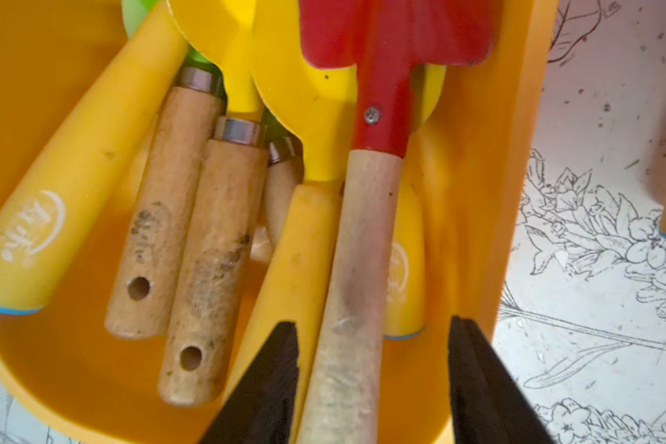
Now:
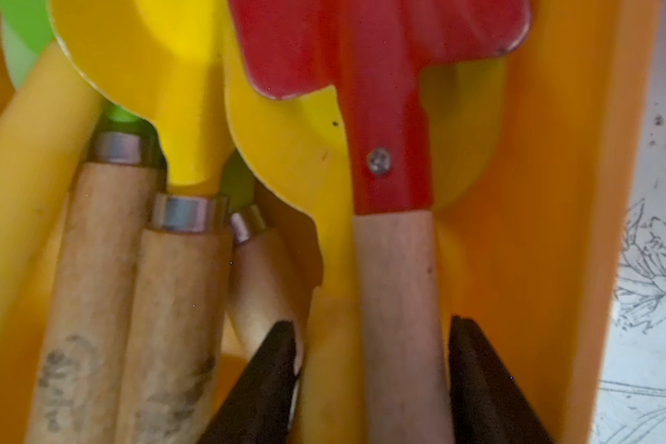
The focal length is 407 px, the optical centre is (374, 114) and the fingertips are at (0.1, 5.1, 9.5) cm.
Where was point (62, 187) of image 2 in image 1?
[159, 100]
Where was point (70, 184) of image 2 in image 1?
[163, 100]
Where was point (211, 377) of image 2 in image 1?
[246, 248]
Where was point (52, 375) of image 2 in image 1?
[141, 226]
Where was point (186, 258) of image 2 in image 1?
[237, 161]
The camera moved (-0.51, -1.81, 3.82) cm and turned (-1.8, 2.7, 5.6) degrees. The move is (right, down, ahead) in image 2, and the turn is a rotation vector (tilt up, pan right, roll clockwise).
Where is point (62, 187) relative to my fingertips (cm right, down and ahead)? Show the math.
Match in image 1: (159, 100)
Lens distortion: small, but non-square pixels can throw off triangulation
Depth by eye: about 10.0 cm
Right of the camera = (x - centre x) * depth / focal length = (62 - 374) * 10.0 / 407 = -7.7 cm
Down from the camera = (y - centre y) * depth / focal length = (187 - 114) * 10.0 / 407 = 1.8 cm
From the fingertips = (right, down, depth) - fingertips = (-7.7, 1.8, 10.0) - (0.1, 5.1, 9.5) = (-7.8, -3.3, 0.5) cm
Between the fingers? no
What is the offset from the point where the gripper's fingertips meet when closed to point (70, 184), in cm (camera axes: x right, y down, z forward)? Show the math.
Match in image 1: (163, 100)
Lens distortion: small, but non-square pixels can throw off triangulation
Depth by eye: about 10.5 cm
Right of the camera = (x - centre x) * depth / focal length = (70 - 374) * 10.5 / 407 = -7.8 cm
Down from the camera = (y - centre y) * depth / focal length = (184 - 114) * 10.5 / 407 = 1.8 cm
From the fingertips = (right, down, depth) - fingertips = (-7.8, 1.8, 10.5) - (0.1, 5.1, 9.5) = (-7.9, -3.3, 1.0) cm
Between the fingers? no
